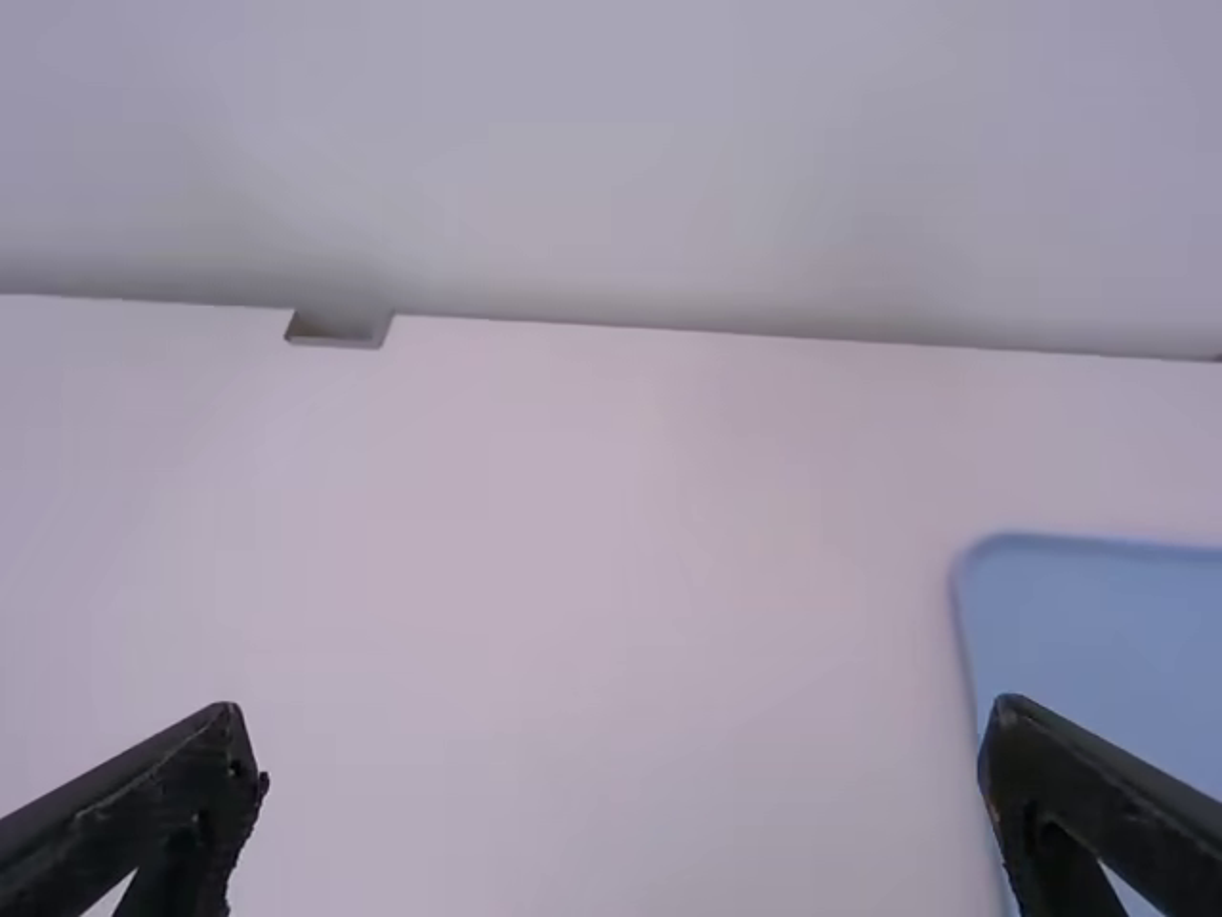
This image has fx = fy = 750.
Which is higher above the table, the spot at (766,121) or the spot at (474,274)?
spot at (766,121)

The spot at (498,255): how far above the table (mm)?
31

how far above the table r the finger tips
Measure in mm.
240

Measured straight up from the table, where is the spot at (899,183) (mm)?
94

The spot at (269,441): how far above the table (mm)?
0

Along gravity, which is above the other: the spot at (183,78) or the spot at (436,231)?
spot at (183,78)

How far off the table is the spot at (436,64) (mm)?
148

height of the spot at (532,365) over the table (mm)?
0

